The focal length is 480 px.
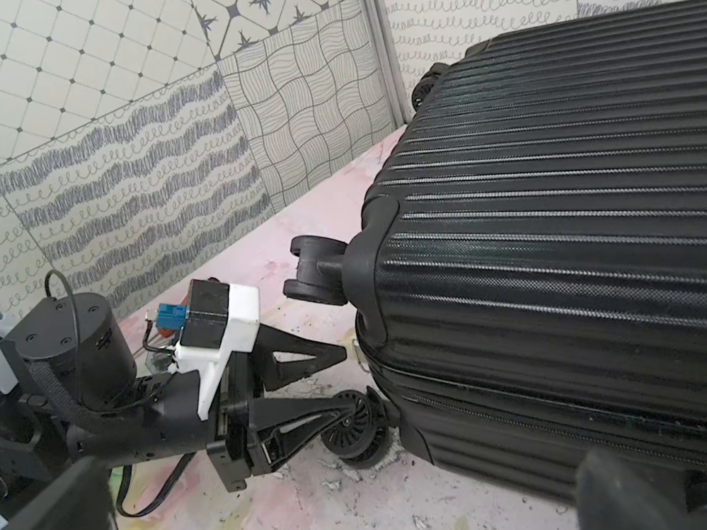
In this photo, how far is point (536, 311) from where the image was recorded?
0.257m

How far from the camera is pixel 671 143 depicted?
0.287 m

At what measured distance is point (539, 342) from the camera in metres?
0.265

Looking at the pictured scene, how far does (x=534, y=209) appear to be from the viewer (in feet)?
0.929

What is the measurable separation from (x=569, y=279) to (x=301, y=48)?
738 mm

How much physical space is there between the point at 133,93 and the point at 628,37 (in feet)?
2.115

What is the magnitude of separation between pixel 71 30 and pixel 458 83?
20.98 inches

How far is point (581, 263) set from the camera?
0.810ft

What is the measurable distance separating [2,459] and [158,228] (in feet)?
1.563

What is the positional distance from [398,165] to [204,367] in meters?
0.199

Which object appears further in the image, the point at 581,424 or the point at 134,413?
the point at 134,413

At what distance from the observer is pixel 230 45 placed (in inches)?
29.84

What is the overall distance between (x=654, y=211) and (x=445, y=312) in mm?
120

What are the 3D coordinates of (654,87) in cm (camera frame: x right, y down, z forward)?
(21.5, -11.9, 33.7)

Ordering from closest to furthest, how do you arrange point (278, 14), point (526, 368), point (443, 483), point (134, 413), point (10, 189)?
point (526, 368)
point (134, 413)
point (443, 483)
point (10, 189)
point (278, 14)

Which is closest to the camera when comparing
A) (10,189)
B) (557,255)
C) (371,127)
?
(557,255)

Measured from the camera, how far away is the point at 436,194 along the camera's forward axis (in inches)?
12.82

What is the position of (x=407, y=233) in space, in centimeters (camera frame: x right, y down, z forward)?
(3.4, -2.1, 30.9)

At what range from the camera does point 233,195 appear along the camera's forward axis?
33.61 inches

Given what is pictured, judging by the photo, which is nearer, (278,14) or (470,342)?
(470,342)

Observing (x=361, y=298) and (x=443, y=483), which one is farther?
(x=443, y=483)

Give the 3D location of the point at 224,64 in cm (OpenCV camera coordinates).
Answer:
(-21.7, -31.6, 76.2)

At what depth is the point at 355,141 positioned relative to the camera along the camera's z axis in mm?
992
